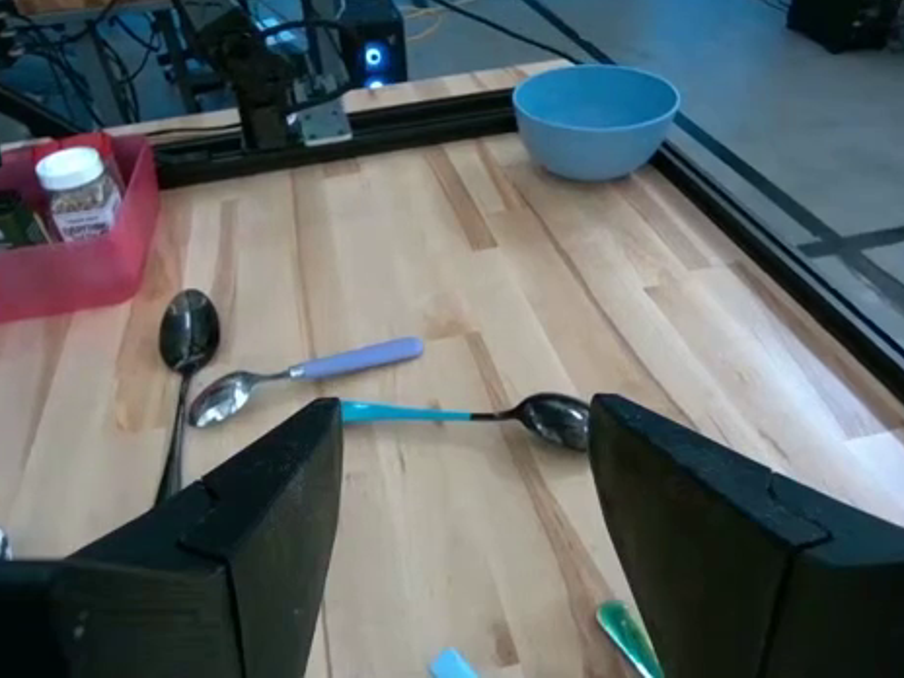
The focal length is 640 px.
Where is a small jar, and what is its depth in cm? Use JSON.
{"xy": [78, 180], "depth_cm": 46.8}
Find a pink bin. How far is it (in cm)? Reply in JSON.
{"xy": [36, 281], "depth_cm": 48.2}
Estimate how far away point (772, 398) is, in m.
0.393
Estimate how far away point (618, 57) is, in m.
3.186
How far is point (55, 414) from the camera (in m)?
0.427
